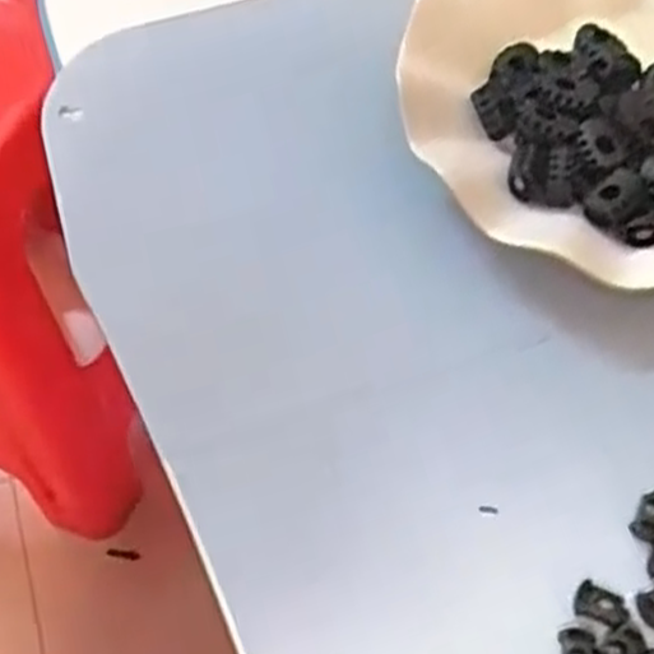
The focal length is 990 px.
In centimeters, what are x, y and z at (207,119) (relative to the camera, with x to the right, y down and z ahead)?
(-5.7, -9.8, 45.9)

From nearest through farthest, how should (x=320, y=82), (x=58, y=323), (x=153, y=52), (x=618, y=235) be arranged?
(x=618, y=235)
(x=153, y=52)
(x=320, y=82)
(x=58, y=323)

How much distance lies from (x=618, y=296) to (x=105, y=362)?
0.686 m

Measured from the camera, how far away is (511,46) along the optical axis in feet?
1.268

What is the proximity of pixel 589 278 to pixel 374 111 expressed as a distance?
19.3cm

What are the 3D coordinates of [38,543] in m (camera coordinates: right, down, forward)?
(-0.336, 0.251, 1.165)

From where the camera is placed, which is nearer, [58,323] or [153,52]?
[153,52]

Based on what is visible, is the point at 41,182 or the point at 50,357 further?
the point at 50,357

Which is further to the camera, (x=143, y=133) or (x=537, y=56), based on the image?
(x=143, y=133)

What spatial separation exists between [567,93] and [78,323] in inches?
25.33

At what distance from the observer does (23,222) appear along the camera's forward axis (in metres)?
0.806

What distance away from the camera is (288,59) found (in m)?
0.444

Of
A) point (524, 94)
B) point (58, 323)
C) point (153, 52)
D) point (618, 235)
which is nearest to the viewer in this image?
point (618, 235)

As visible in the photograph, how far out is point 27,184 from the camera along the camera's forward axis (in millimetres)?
767

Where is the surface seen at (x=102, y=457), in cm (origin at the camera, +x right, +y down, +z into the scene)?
(-23.0, 13.2, 101.7)

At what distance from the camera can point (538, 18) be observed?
1.306 ft

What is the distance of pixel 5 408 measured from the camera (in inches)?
38.74

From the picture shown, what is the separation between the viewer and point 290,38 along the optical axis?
1.428 ft

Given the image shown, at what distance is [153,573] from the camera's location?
3.468ft

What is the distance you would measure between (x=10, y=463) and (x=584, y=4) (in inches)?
32.37

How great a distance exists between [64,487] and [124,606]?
149 millimetres

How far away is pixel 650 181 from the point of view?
342 mm
